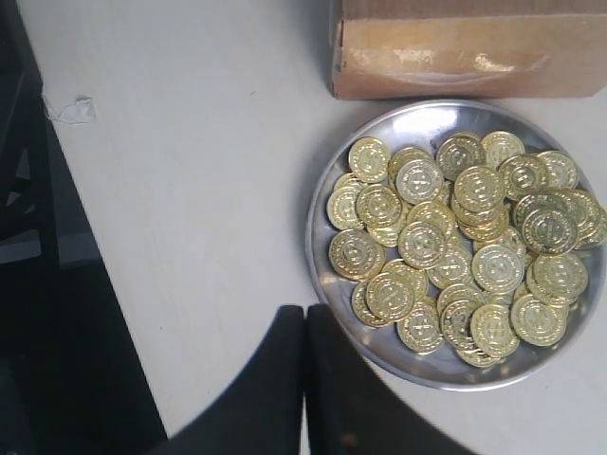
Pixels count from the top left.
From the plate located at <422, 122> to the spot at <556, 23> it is twelve centimetres.
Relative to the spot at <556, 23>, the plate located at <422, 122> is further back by ten centimetres.
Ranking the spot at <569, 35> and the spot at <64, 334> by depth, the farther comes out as the spot at <64, 334>.
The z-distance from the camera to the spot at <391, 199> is thirty-five centimetres.
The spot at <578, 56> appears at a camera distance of twenty-nine centimetres.
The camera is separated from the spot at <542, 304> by thirty-two centimetres.
